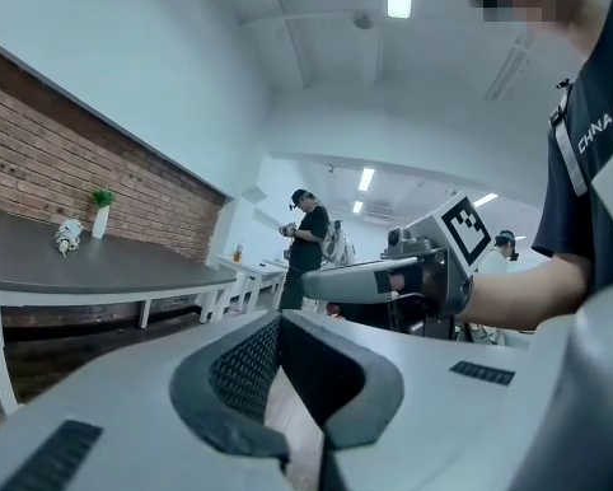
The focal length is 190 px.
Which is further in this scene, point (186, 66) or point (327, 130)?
point (327, 130)

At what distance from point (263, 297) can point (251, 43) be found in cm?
404.0

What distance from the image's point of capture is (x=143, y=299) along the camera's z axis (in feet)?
1.857

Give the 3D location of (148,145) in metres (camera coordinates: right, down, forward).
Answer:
(-1.063, -0.653, 0.923)

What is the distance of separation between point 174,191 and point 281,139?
141.0 cm

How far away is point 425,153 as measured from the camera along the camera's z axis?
68.51 inches

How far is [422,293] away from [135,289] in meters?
0.783

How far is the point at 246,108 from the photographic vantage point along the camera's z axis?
5.830 ft

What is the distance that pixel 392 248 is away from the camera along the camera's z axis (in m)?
0.219

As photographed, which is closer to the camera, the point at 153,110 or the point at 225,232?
the point at 153,110

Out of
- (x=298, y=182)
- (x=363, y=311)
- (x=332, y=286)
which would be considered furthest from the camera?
(x=298, y=182)

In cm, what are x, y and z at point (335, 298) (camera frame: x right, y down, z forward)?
(2.5, 4.6, 16.8)

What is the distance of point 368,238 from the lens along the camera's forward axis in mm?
5344

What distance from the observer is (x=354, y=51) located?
5.052ft

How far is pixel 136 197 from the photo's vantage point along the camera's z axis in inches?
41.03

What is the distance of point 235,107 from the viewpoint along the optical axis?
63.56 inches

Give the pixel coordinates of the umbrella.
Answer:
(69, 234)

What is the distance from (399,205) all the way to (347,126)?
389.2 centimetres
